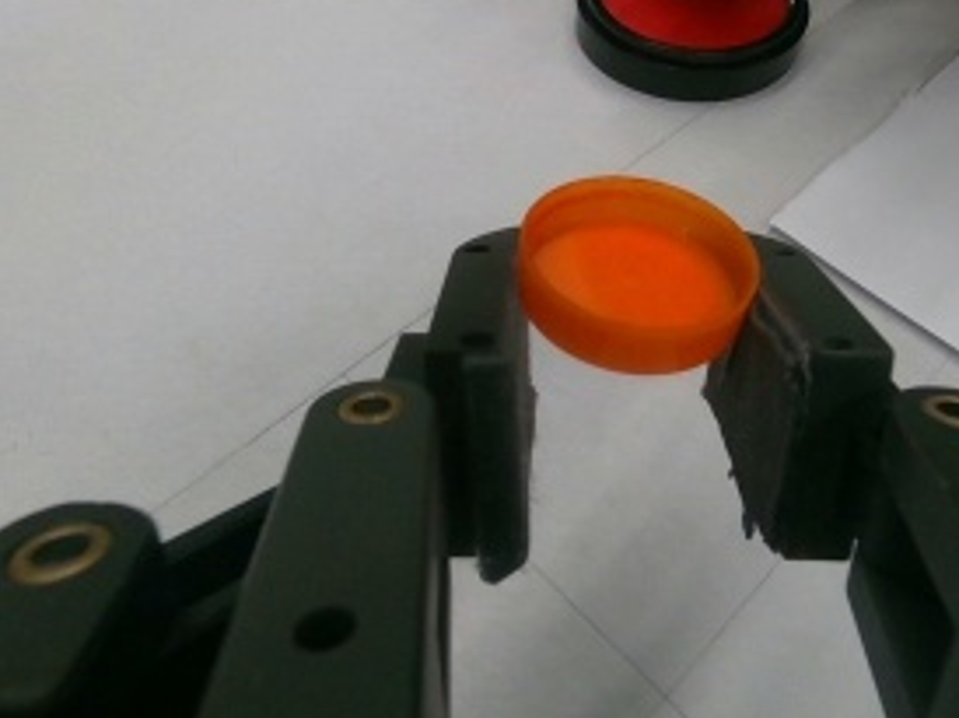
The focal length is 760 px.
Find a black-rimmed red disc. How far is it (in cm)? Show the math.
Pixel: (687, 40)
Edges: (579, 24), (803, 24)
Size in the image = 803 - 579 = 224 px
Physical size ~ 6.5 cm
Depth = focal length * physical size / size in the image = 760 * 6.5 / 224 = 22.1 cm
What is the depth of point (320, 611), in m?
0.054
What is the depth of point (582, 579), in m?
0.142
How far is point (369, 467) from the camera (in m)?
0.069
